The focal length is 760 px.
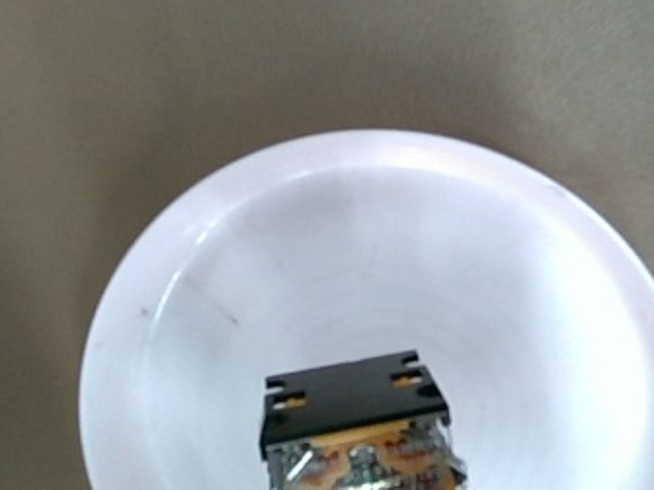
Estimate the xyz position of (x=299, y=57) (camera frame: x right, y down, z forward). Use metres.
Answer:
(-0.007, -0.054, 0.224)

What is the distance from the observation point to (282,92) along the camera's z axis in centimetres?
22.7

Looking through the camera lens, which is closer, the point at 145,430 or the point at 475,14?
the point at 475,14

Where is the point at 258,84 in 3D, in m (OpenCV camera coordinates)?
(-0.019, -0.047, 0.228)

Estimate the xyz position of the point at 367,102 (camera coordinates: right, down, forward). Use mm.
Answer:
(13, -41, 223)

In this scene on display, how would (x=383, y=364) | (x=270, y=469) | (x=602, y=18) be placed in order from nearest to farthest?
1. (x=270, y=469)
2. (x=383, y=364)
3. (x=602, y=18)

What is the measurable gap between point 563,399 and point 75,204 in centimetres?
16.3

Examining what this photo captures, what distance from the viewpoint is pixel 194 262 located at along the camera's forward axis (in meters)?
0.233

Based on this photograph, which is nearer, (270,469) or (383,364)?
(270,469)

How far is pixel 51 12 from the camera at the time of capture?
0.236m

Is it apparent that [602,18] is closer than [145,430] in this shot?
Yes

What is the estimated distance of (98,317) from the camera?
0.234 metres

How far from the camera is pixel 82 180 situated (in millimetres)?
244

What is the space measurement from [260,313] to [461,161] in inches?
3.07

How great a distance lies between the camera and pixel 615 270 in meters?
0.205

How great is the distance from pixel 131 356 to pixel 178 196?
5.2 cm

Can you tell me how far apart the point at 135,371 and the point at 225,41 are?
104 millimetres

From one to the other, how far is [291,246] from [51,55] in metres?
0.092

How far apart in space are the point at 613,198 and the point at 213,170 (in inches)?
4.72

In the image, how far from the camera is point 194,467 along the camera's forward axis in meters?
0.249

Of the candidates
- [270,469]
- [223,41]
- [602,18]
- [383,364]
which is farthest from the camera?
[223,41]

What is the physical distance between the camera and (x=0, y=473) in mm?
271

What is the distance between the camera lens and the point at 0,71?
243 millimetres
